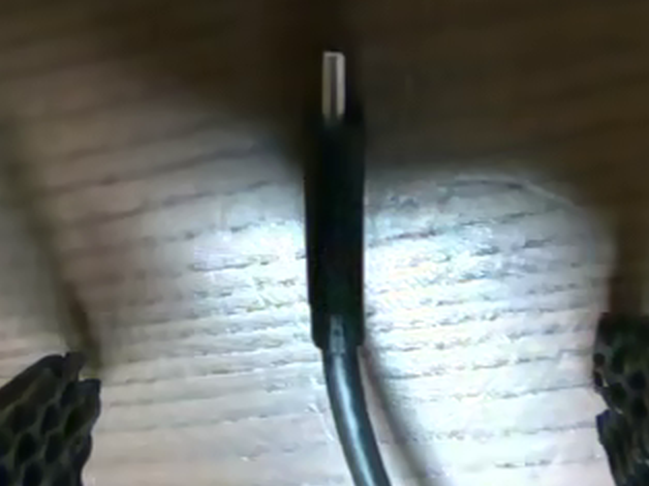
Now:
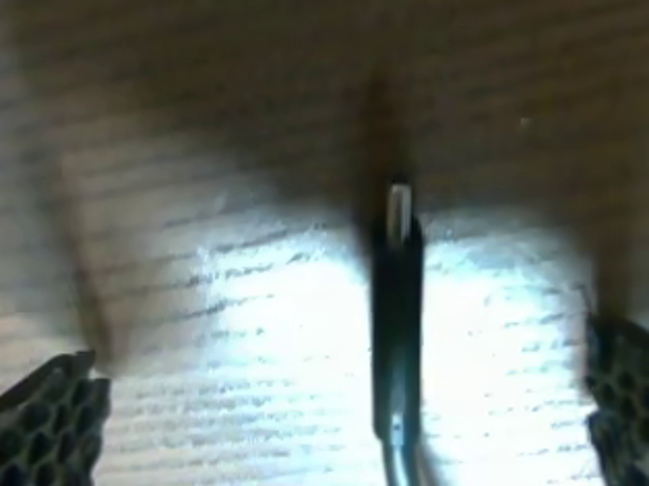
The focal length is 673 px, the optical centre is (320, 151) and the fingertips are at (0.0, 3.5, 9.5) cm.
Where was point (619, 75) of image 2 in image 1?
out of view
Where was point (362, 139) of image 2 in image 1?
[295, 6]
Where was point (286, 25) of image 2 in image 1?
out of view
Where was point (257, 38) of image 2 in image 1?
out of view
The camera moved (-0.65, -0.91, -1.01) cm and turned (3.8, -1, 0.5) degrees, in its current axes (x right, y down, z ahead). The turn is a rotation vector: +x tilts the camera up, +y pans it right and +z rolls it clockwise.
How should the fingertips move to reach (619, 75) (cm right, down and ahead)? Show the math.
Same point in image 1: out of view, so can't triangulate
Estimated depth: about 7.6 cm
Right of the camera = (x - centre x) * depth / focal length = (619 - 320) * 7.6 / 673 = 3.4 cm
Down from the camera = (y - centre y) * depth / focal length = (75 - 151) * 7.6 / 673 = -0.9 cm
Offset = (right, down, depth) - fingertips = (3.4, -0.9, 7.6) - (0.0, 3.5, 9.5) = (3.4, -4.4, -1.9) cm
Would the fingertips close on that exact spot? no
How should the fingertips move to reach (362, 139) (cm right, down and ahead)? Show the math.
Same point in image 1: (295, 6)
Lens distortion: small
Corrected for the turn = (295, 6) rotated by (-3.8, 1, -0.5) degrees = (306, 52)
Parallax in y = 52 - 139 = -87 px
Pixels from centre = 52 - 151 = -99 px
Depth = (focal length * move down - pixels from centre * move ahead) / parallax = (673 * (-0.91) - (-99) * (-1.01)) / (-87) = (-612.43 - 99.99) / (-87) = -712.42 / (-87) = 8.2 cm
Right of the camera = (x - centre x) * depth / focal length = (362 - 320) * 8.2 / 673 = 0.5 cm
Down from the camera = (y - centre y) * depth / focal length = (139 - 151) * 8.2 / 673 = -0.1 cm
Offset = (right, down, depth) - fingertips = (0.5, -0.1, 8.2) - (0.0, 3.5, 9.5) = (0.5, -3.6, -1.3) cm
Would the fingertips close on that exact spot? no
